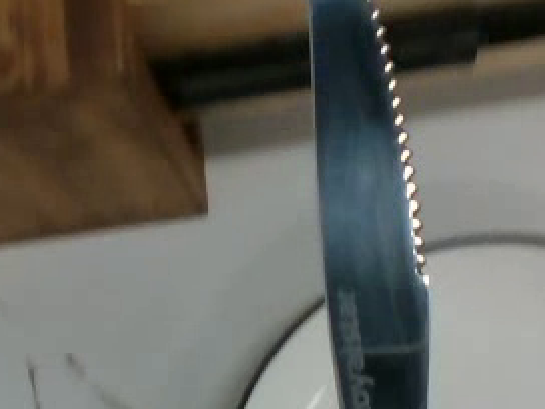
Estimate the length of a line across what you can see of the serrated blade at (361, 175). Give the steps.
True span ≈ 1.5 cm
Endpoints: (317, 179), (413, 171)
Span in pixels = √((413 − 317)² + (179 − 171)²) = 96 px
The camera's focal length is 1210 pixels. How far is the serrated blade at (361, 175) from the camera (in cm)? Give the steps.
Distance = focal length × true span / span in pixels = 1210 × 1.5 / 96 = 18.9 cm
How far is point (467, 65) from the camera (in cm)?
38.7
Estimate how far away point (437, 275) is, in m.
0.418
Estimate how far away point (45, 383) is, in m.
0.452
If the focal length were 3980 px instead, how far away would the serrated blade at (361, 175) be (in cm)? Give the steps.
Distance = focal length × true span / span in pixels = 3980 × 1.5 / 96 = 62.2 cm
